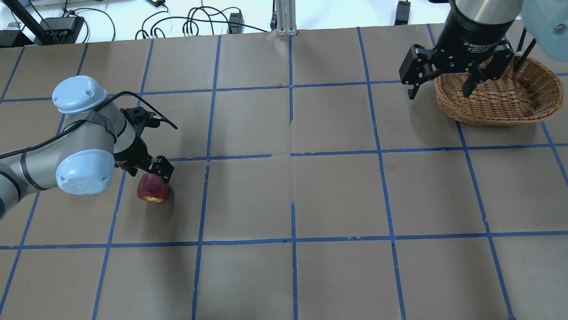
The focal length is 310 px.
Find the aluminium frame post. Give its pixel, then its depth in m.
(285, 10), 0.974 m
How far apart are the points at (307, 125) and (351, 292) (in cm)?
46.5
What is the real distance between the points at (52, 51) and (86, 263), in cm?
78.8
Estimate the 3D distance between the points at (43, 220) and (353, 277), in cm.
83.5
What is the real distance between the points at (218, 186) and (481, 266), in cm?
68.7
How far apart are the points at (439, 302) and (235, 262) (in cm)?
48.6
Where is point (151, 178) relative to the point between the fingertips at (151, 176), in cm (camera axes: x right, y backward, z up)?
-0.1, -0.5, -0.5
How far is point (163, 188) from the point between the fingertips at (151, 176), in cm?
4.4
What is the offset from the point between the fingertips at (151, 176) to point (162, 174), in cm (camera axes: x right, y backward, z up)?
4.9, 5.4, 0.7
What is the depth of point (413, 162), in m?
0.86
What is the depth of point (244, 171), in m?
0.87
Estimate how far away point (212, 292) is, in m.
0.74
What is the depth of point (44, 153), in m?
0.48
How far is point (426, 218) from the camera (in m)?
0.79
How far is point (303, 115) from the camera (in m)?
0.94
